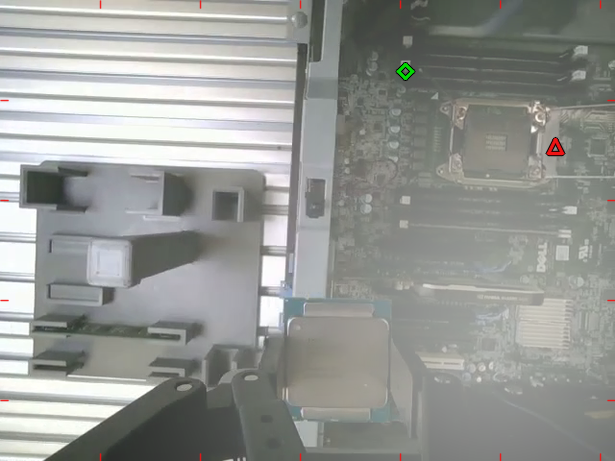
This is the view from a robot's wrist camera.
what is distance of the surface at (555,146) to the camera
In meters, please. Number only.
0.336
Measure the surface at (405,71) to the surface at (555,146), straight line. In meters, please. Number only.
0.152
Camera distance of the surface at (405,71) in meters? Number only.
0.325
